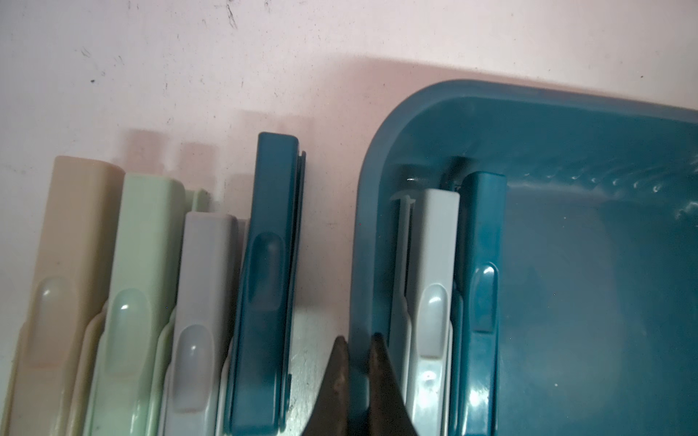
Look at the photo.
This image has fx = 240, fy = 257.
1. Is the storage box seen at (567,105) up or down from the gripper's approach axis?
up
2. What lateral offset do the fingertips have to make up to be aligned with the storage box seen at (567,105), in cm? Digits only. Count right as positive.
10.0
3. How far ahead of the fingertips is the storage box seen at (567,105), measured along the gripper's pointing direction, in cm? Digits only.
5.8
